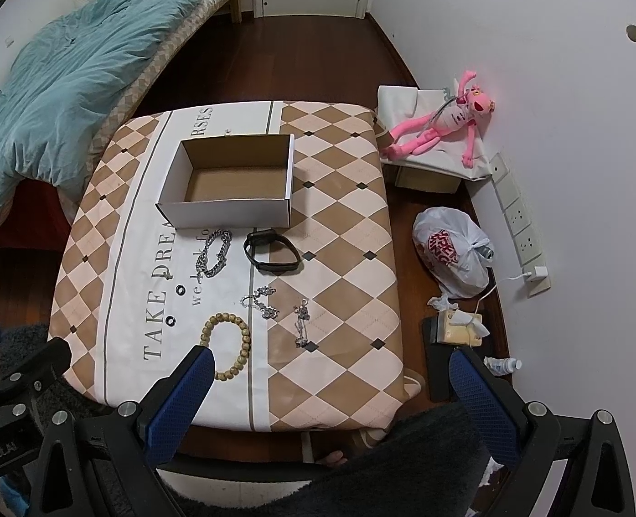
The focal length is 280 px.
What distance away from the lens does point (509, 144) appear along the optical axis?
63.4 cm

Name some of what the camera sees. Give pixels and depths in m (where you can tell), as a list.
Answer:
- open empty cardboard box (231, 182): 0.417 m
- wooden bead bracelet (228, 339)
- white plastic bag (455, 250): 0.684 m
- pink plush toy (443, 127): 0.797 m
- silver chain bracelet (216, 252)
- power strip (521, 227): 0.633 m

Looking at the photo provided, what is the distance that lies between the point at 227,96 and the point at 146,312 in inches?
48.25

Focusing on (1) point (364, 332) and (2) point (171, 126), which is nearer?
(1) point (364, 332)

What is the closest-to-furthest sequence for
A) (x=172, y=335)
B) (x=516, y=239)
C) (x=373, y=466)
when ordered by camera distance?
1. (x=373, y=466)
2. (x=172, y=335)
3. (x=516, y=239)

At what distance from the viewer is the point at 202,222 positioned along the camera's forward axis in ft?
1.211

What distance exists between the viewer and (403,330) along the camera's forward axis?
2.562ft

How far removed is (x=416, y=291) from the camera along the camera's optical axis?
0.826 m

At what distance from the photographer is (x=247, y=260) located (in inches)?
14.61

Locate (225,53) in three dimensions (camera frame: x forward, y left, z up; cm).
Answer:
(137.6, 60.4, 131.4)

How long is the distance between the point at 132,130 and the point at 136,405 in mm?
631

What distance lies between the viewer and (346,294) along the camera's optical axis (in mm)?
359

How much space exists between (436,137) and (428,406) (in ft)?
2.823

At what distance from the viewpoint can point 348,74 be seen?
129.9 centimetres

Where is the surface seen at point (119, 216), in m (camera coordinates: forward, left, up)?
(0.387, 0.337, 0.074)

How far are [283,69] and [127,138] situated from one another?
45.50 inches

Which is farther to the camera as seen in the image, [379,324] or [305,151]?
[305,151]

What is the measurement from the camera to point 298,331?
0.337 metres
